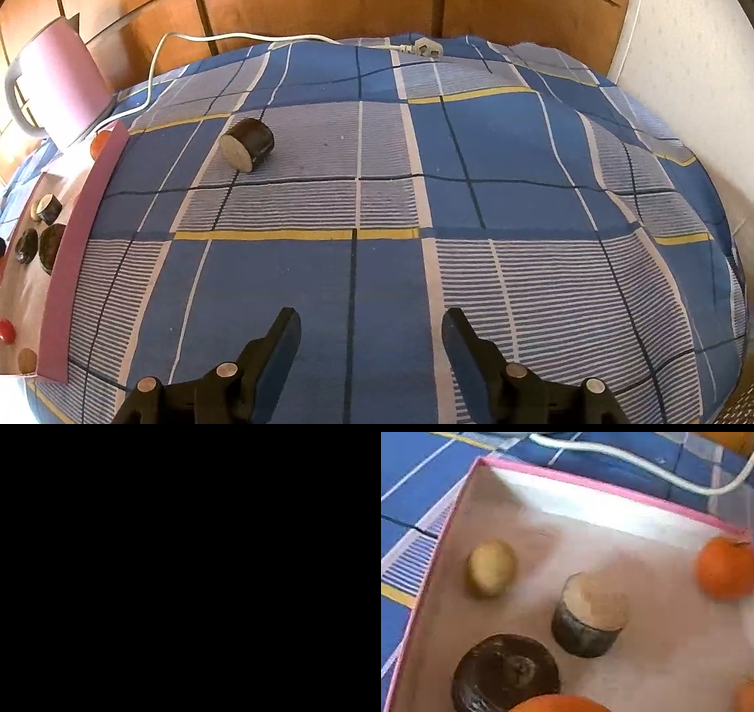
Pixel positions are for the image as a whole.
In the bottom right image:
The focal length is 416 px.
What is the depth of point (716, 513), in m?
0.32
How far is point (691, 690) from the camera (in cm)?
20.2
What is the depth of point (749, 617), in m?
0.24
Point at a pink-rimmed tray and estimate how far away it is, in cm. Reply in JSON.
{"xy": [624, 496], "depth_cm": 24.4}
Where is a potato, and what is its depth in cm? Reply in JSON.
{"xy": [492, 568], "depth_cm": 18.8}
